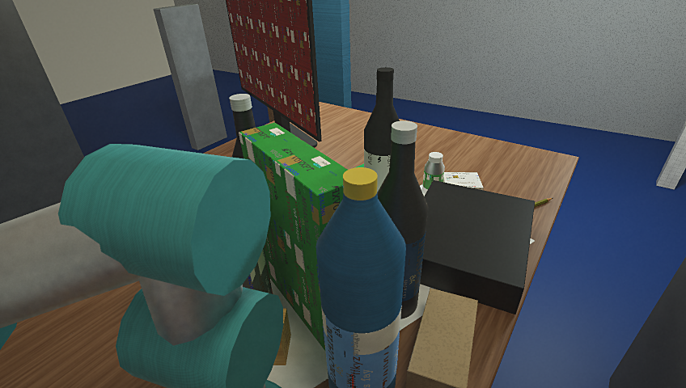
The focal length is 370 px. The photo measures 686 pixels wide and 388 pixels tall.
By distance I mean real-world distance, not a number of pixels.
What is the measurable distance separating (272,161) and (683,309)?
1.015 metres

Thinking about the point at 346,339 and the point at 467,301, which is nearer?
the point at 346,339

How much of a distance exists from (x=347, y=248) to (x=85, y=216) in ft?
0.636

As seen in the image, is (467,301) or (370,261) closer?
(370,261)

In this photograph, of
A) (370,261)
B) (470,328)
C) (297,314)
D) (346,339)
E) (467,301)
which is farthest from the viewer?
(297,314)

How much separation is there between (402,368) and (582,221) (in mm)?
1915

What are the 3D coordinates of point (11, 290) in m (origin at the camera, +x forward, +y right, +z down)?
(0.238, -0.213, 0.062)

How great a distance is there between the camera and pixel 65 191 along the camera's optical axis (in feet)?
0.772

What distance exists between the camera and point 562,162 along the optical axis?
0.966m

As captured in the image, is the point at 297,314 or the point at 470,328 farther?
the point at 297,314

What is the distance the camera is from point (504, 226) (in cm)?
65.9

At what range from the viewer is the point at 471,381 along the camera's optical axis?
1.587 feet

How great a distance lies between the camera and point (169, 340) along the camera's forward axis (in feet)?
0.914

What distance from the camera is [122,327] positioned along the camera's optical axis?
11.53 inches

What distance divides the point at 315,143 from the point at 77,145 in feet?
5.613

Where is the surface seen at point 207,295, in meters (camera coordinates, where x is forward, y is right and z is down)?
(0.264, -0.096, 0.072)

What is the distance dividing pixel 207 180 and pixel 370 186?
0.140m

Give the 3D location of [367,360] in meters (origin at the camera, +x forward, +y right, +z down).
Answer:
(0.394, 0.026, 0.177)

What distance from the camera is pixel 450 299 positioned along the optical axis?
1.792 ft

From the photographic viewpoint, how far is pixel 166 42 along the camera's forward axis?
246.9 centimetres

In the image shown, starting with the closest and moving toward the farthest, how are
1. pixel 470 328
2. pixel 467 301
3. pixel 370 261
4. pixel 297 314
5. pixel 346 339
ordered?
1. pixel 370 261
2. pixel 346 339
3. pixel 470 328
4. pixel 467 301
5. pixel 297 314

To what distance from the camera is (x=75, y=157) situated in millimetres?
2078

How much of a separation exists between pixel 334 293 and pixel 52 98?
2.235 m
